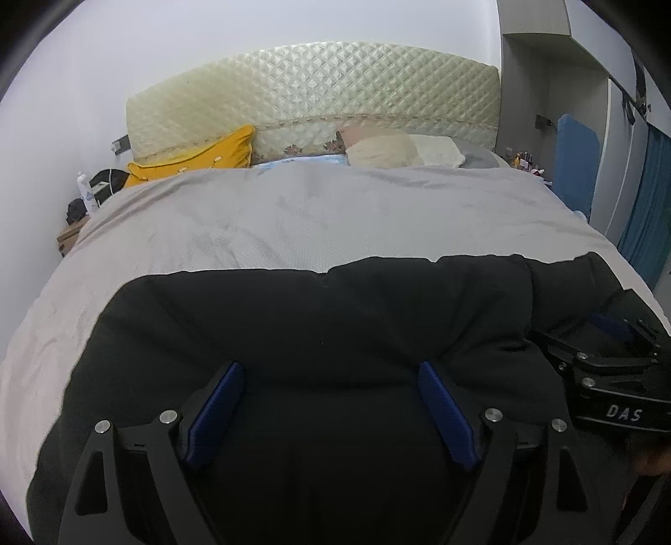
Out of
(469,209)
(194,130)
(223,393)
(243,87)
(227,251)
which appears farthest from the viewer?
(194,130)

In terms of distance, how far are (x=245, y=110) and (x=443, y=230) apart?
90.6 centimetres

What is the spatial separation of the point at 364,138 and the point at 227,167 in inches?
19.14

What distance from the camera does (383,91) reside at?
788 mm

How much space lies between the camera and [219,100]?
2.453ft

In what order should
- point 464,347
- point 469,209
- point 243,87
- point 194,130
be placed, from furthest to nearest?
point 194,130, point 243,87, point 469,209, point 464,347

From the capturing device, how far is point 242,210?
51.3cm

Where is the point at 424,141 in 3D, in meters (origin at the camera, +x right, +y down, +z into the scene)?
(0.320, -0.530, 0.754)

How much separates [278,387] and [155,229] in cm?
59.0

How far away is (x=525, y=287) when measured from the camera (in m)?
0.117

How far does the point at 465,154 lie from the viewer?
0.723 metres

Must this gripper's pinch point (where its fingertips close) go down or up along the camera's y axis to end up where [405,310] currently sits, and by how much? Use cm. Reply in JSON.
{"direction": "up", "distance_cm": 2.6}

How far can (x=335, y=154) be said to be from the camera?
3.161 feet

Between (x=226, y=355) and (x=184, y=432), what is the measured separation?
0.057 metres

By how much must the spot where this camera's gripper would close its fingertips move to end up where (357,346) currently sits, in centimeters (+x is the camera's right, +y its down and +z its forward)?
(1.2, -1.0, -1.3)

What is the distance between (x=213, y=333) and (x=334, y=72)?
108.1 centimetres

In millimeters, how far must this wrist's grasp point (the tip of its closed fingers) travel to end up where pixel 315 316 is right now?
27

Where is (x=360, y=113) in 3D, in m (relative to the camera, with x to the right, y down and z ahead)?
(0.110, -0.721, 0.855)

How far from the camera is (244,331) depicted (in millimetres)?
119

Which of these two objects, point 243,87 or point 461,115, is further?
point 461,115

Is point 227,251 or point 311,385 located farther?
point 227,251

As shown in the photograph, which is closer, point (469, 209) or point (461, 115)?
point (469, 209)

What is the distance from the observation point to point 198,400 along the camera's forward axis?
0.265 feet

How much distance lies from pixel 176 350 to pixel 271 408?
0.059 metres

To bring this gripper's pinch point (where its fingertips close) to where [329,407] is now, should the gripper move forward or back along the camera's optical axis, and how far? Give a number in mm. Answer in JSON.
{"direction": "back", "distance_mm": 21}

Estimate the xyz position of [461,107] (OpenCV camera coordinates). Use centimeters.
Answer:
(56.2, -81.3, 81.2)

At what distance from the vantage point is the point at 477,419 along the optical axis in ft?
0.231
